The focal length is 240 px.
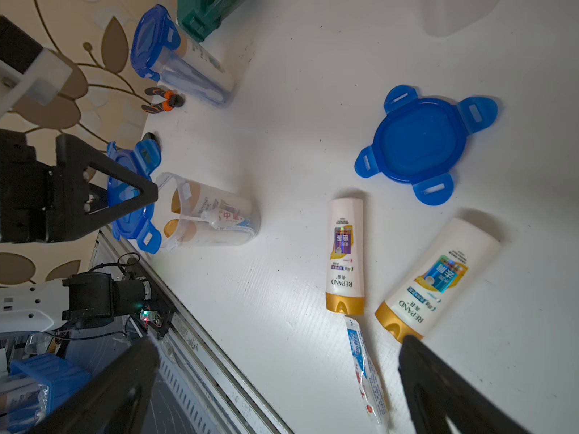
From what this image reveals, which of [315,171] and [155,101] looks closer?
[315,171]

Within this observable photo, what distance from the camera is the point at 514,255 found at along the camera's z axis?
222 millimetres

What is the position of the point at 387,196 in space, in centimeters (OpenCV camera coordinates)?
(10.8, -2.1, 27.7)

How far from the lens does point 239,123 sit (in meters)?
0.406

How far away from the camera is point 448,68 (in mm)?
260

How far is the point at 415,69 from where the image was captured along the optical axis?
0.275 metres

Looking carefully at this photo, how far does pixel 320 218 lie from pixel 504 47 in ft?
0.766

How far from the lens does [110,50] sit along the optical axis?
0.541m

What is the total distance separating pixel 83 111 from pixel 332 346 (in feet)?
2.325

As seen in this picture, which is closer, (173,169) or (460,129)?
(460,129)

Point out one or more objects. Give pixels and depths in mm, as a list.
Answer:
- clipped lid [151, 40]: 313 mm
- blue-label bottle [441, 277]: 222 mm
- closed jar [183, 59]: 341 mm
- packed tube [224, 218]: 305 mm
- purple-label bottle [344, 254]: 269 mm

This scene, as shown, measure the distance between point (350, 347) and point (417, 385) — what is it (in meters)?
0.209

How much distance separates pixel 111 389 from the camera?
6.9 centimetres

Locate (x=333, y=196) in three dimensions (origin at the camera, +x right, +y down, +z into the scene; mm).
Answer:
(55, -24, 307)

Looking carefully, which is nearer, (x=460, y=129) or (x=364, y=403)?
(x=460, y=129)

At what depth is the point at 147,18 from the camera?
1.064 ft

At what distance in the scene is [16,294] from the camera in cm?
32.4

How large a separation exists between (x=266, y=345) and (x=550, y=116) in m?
0.369
